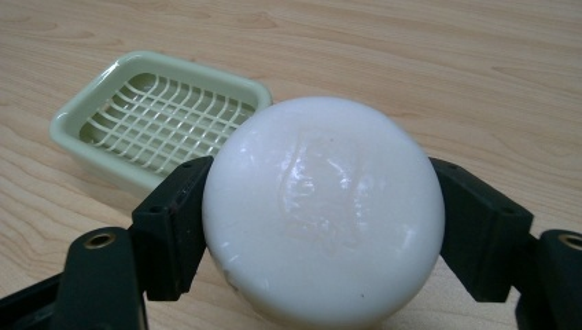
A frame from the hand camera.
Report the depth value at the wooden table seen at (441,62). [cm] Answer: 22.1 cm
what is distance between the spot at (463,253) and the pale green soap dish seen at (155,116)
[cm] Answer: 18.5 cm
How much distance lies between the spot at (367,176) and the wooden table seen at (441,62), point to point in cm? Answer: 19.2 cm
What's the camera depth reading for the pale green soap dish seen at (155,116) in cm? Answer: 19.3 cm
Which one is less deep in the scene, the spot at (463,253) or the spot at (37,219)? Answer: The spot at (463,253)
